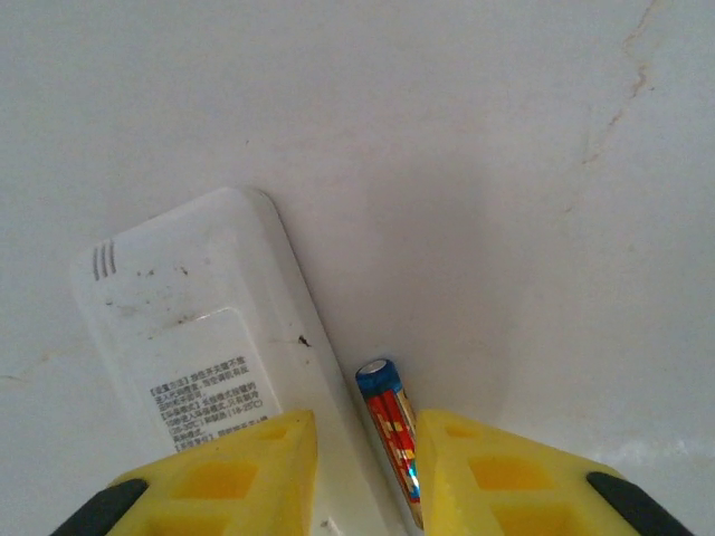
the surface at [312, 325] camera range: 4.1 inches
the surface at [67, 252] range from camera: 4.7 inches
the battery seen at [390, 429] range from camera: 4.1 inches
